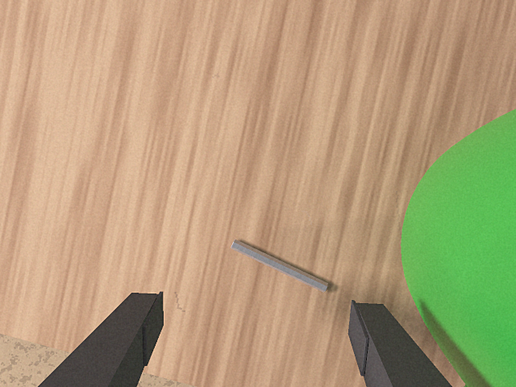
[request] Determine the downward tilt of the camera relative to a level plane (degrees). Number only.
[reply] 88
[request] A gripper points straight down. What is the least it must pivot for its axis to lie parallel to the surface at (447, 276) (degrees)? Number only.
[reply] 2
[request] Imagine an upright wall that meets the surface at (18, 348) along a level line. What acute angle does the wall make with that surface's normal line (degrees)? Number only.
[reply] 32
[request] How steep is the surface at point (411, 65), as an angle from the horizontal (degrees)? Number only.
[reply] 0
